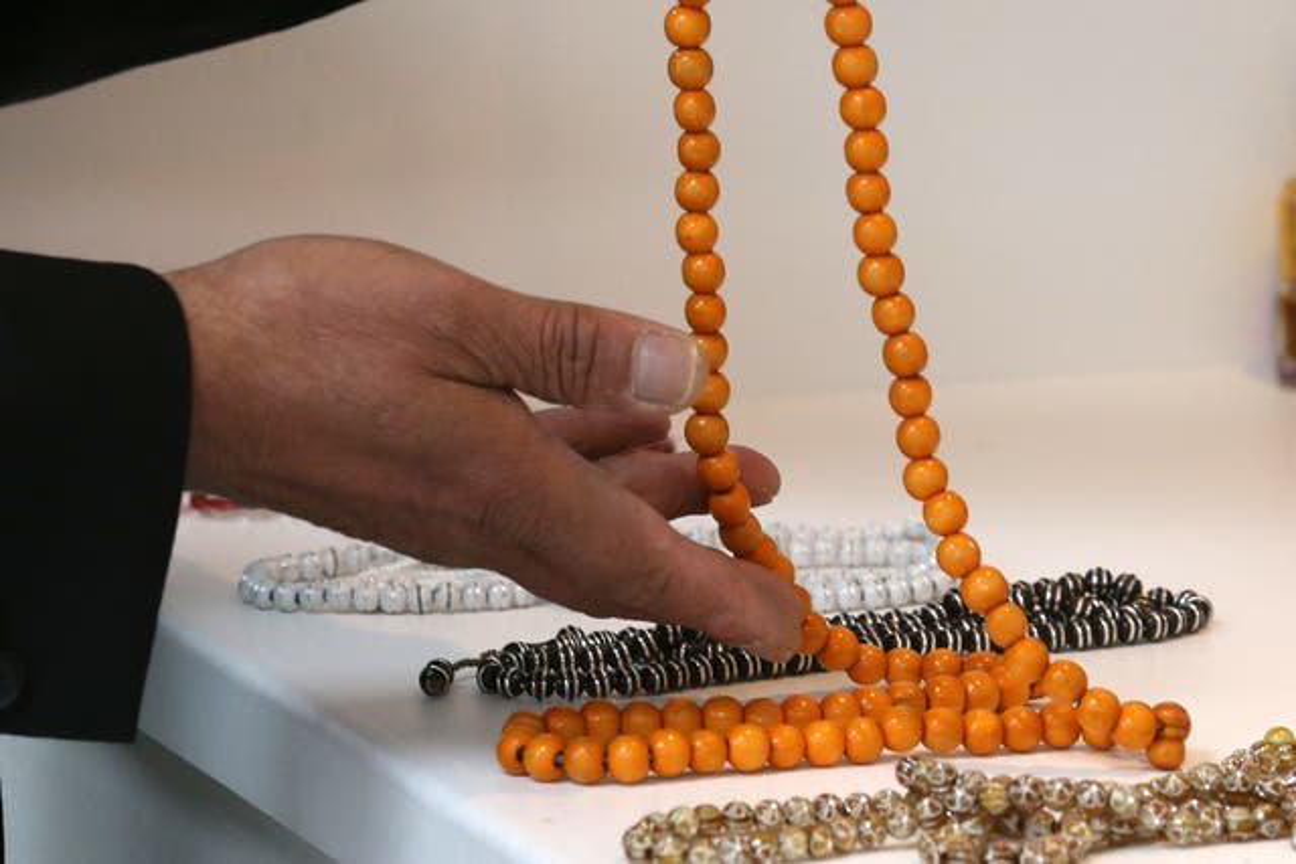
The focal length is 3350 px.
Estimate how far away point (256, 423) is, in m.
0.750
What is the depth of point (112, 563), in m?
0.752
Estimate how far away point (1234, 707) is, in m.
0.824
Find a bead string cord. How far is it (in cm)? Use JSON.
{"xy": [894, 628], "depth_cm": 88.0}
